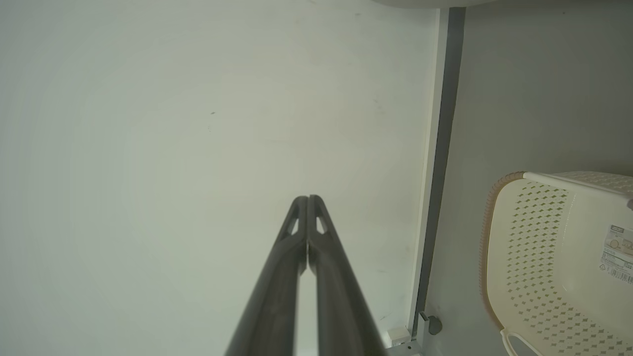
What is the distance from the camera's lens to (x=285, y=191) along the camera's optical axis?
0.63m

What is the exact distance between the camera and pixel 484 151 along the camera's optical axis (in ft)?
1.90

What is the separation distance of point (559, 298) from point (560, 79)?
0.39 m

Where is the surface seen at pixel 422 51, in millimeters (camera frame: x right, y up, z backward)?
(240, 282, -541)

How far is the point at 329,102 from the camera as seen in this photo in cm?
55.2

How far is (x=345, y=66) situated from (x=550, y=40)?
0.36 meters

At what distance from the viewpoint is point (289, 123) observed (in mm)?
558

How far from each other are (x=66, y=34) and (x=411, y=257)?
1.04 m

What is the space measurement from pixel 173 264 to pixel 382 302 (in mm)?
717

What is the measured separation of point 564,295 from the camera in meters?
0.41

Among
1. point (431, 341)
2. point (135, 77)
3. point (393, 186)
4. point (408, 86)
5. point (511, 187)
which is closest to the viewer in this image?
point (511, 187)

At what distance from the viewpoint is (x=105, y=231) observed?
1.925 feet

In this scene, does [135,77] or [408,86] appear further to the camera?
[408,86]

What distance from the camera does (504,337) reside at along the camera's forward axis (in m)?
0.40

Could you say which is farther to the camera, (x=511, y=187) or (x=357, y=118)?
(x=357, y=118)

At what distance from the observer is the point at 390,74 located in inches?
21.68

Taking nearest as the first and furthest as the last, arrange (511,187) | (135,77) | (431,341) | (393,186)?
(511,187) → (135,77) → (393,186) → (431,341)

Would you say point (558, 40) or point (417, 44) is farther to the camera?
point (417, 44)

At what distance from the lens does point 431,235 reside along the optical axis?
796mm

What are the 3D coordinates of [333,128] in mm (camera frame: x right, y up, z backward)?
(42, 114, -582)

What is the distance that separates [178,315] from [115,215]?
0.39m

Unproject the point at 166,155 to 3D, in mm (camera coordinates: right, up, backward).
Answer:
(-337, 46, -543)

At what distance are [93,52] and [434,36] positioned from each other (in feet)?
2.28
